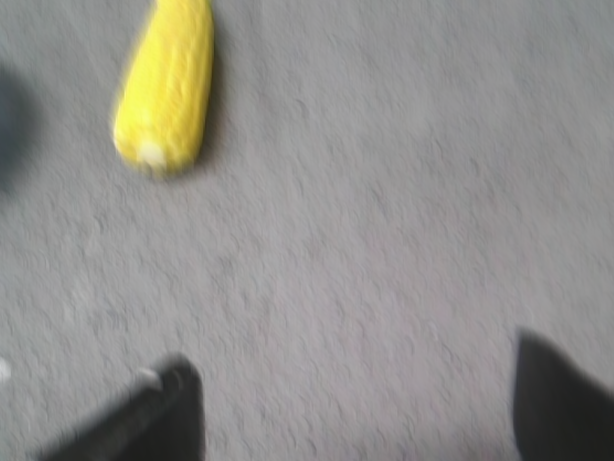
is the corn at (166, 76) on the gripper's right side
No
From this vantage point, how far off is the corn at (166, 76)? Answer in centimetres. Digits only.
33.3
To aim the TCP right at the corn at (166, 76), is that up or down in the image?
up
